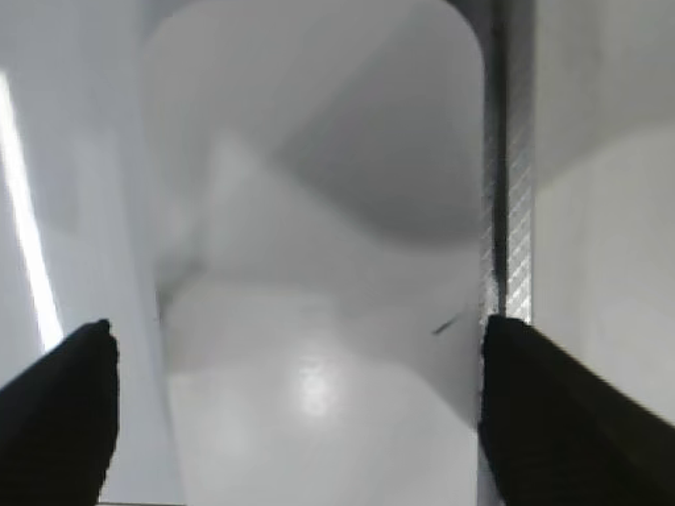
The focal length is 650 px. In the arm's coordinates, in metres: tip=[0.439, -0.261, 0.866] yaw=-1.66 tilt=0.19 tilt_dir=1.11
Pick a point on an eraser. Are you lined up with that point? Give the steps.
Eraser: pixel (313, 262)
Where the gripper would land: (296, 359)
Error right in the image ≈ 0.002 m
Error up in the image ≈ 0.019 m
Image right, in the arm's axes = (cos(yaw), sin(yaw)) = (cos(-1.66), sin(-1.66)) = (-0.089, -0.996)
Image up, in the arm's axes = (-sin(yaw), cos(yaw)) = (0.996, -0.089)
Move = error right · image right + error up · image up = 0.002 · (-0.089, -0.996) + 0.019 · (0.996, -0.089) = (0.019, -0.004) m
Goal = tip + move = (0.439, -0.261) + (0.019, -0.004) = (0.458, -0.265) m
Distance to move = √(0.019² + (-0.004)²) = 0.019 m
Lined up (within 0.02 m)? 0.019 < 0.02, so yes
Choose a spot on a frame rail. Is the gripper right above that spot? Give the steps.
Frame rail: pixel (505, 129)
Where the gripper would land: (296, 359)
Error right in the image ≈ 0.040 m
Error up in the image ≈ 0.037 m
Image right, in the arm's axes = (cos(yaw), sin(yaw)) = (cos(-1.66), sin(-1.66)) = (-0.089, -0.996)
Image up, in the arm's axes = (-sin(yaw), cos(yaw)) = (0.996, -0.089)
Move = error right · image right + error up · image up = 0.040 · (-0.089, -0.996) + 0.037 · (0.996, -0.089) = (0.033, -0.043) m
Goal = tip + move = (0.439, -0.261) + (0.033, -0.043) = (0.472, -0.304) m
Distance to move = √(0.033² + (-0.043)²) = 0.054 m
Lined up (within 0.02 m)? 0.054 ≥ 0.02, so no
